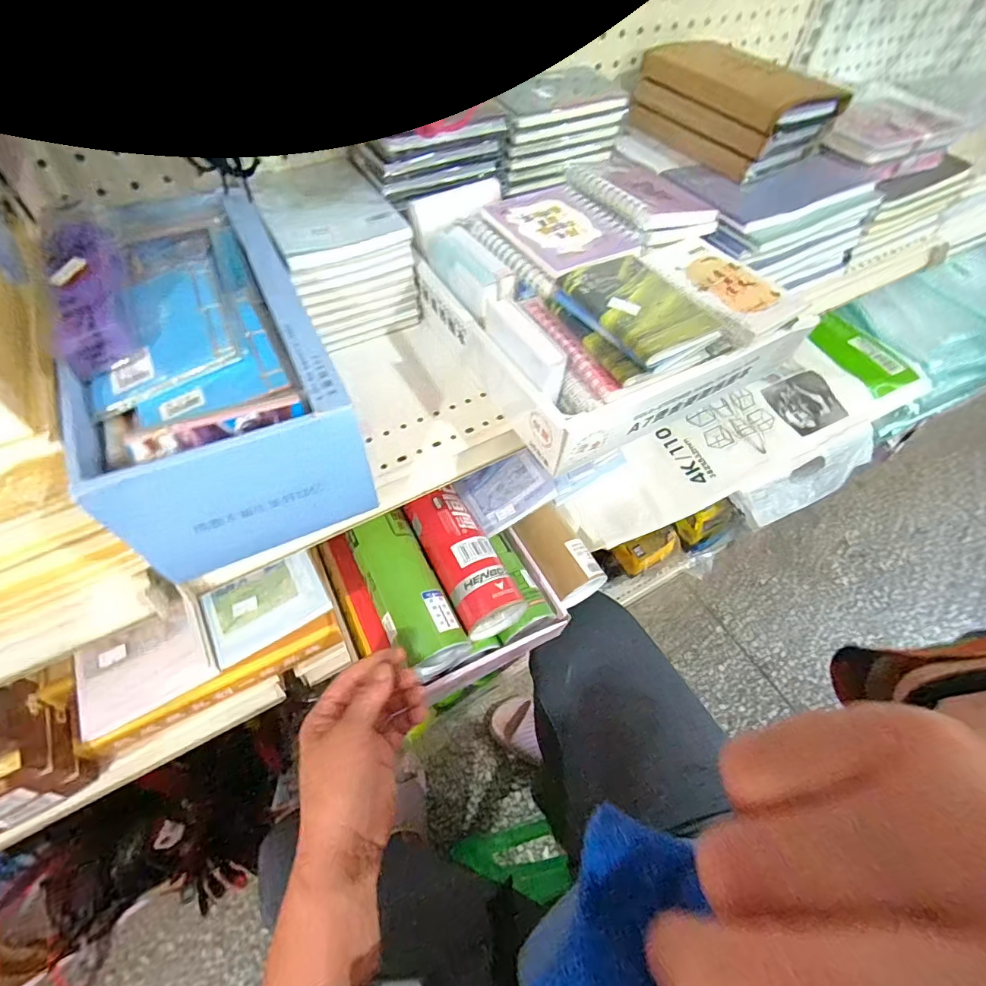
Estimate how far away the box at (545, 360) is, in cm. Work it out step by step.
Endpoints: (538, 455), (810, 323)
Actual size ≈ 25.7 cm
Size in the image = sqrt((810 - 538)^2 + (455 - 323)^2) = 302 px
Focal length ≈ 480 px
Distance = focal length * actual size / size in the image = 480 * 25.7 / 302 = 40.8 cm
